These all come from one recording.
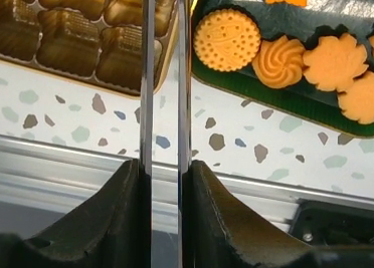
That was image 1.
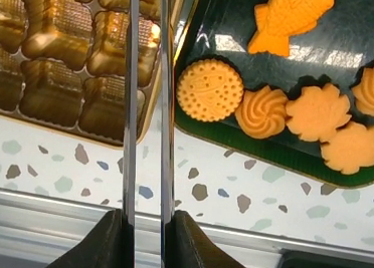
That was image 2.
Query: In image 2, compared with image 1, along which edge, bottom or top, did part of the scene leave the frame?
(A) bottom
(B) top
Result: A
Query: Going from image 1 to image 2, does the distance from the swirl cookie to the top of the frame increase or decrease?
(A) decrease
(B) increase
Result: B
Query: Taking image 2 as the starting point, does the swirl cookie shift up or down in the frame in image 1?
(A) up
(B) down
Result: A
